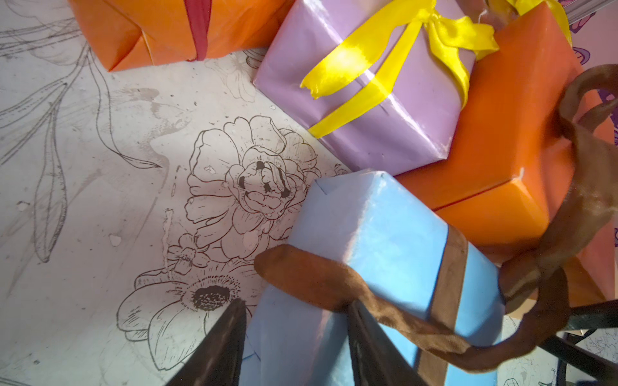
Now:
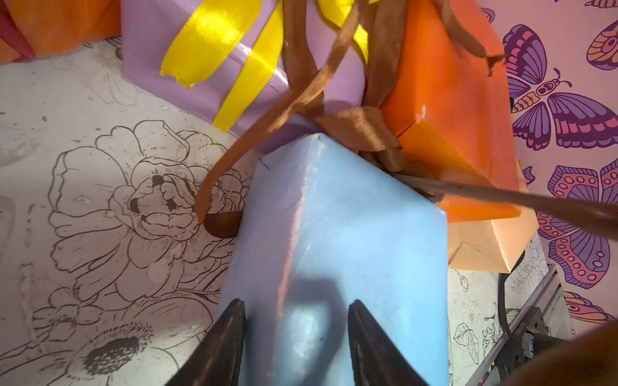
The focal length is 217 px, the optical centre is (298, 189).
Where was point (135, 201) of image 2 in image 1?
[243, 178]
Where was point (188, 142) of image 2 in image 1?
[286, 138]
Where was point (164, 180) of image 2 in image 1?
[265, 166]
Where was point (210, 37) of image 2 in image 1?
[346, 63]
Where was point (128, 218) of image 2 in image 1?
[236, 191]
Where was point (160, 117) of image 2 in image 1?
[269, 114]
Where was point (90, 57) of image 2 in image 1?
[229, 61]
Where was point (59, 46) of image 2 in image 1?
[218, 51]
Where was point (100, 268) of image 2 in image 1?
[213, 226]
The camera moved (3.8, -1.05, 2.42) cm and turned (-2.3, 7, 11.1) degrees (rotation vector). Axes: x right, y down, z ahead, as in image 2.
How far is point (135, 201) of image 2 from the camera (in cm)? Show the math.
In image 1: (243, 178)
Lens distortion: small
With the camera's turn undone = (243, 178) rotated by (2.3, -7, -11.1) degrees = (212, 183)
Disparity in x = 212 - 135 = 77 px
Pixels from centre = 212 - 298 = -86 px
Depth = (focal length * move right - pixels from centre * move ahead) / disparity = (217 * 3.8 - (-86) * 2.42) / 77 = (824.6 - (-208.12)) / 77 = 1032.72 / 77 = 13.4 cm
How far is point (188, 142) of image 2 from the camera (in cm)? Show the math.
In image 1: (286, 138)
Lens distortion: small
With the camera's turn undone = (286, 138) rotated by (2.3, -7, -11.1) degrees = (248, 134)
Disparity in x = 248 - 188 = 60 px
Pixels from centre = 248 - 298 = -50 px
Depth = (focal length * move right - pixels from centre * move ahead) / disparity = (217 * 3.8 - (-50) * 2.42) / 60 = (824.6 - (-121)) / 60 = 945.6 / 60 = 15.8 cm
